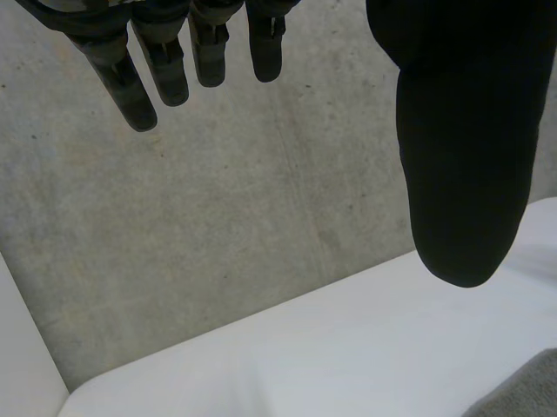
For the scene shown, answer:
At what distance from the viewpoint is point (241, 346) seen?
633mm

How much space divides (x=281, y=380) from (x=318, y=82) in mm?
567

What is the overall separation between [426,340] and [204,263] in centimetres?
43.1

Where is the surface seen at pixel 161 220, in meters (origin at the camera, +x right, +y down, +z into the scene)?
(-0.231, 0.017, 0.669)

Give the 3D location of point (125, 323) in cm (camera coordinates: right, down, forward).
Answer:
(-30.8, 22.5, 68.0)

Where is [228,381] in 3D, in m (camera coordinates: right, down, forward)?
(-0.081, 0.272, 0.542)

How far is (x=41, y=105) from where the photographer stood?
0.596m

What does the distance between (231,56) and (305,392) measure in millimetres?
603

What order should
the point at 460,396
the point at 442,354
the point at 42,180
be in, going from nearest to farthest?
the point at 460,396, the point at 442,354, the point at 42,180

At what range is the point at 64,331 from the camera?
655 millimetres

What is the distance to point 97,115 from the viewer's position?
620 millimetres

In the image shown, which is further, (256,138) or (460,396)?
(256,138)

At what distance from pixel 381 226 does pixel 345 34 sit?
1.386 feet

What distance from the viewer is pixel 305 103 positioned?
0.706 m

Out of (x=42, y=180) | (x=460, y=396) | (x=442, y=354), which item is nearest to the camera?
(x=460, y=396)

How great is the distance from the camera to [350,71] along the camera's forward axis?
2.358 ft

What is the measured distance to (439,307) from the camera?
595 millimetres

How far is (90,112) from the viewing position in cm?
61.6

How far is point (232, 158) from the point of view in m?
0.686

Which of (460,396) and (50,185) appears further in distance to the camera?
(50,185)

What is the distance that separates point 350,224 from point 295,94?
0.305m

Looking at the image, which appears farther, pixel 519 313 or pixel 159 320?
pixel 159 320

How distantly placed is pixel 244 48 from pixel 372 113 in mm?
301
